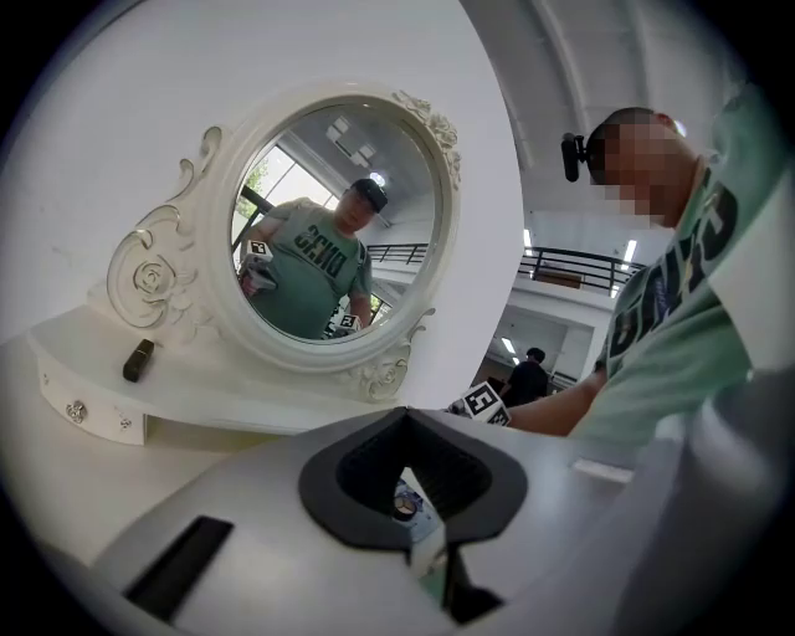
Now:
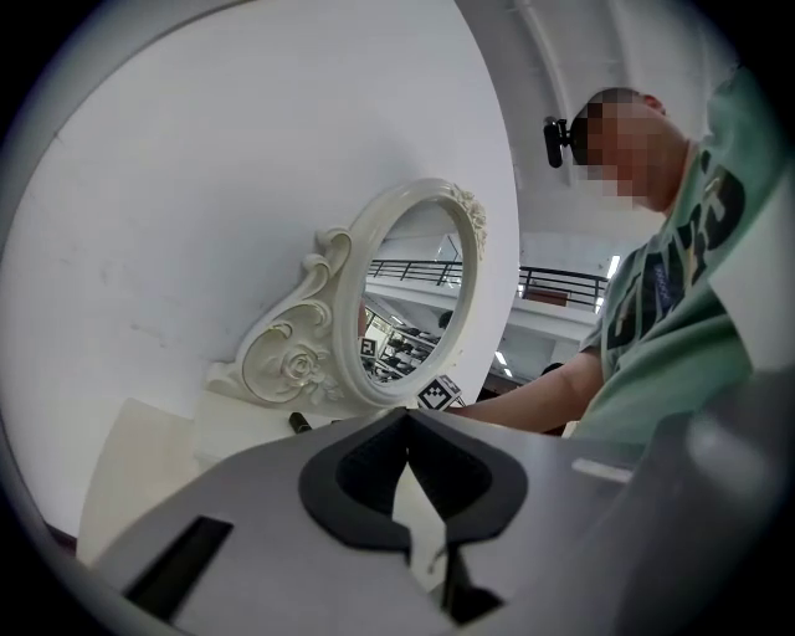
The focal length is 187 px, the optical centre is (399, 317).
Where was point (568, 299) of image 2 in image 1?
[582, 282]
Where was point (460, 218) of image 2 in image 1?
[418, 133]
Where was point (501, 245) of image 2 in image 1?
[493, 190]
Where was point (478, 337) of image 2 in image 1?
[465, 299]
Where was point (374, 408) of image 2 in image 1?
[276, 365]
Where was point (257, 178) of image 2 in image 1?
out of view
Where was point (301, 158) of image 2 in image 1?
out of view
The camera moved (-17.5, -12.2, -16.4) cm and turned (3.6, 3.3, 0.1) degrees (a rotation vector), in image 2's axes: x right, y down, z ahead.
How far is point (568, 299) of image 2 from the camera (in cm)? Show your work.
In image 1: (582, 282)
Lens distortion: too large to triangulate
Depth by eye ≈ 277.9 cm
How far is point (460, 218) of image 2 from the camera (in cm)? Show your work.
In image 1: (418, 133)
Lens distortion: too large to triangulate
Depth by eye ≈ 56.8 cm
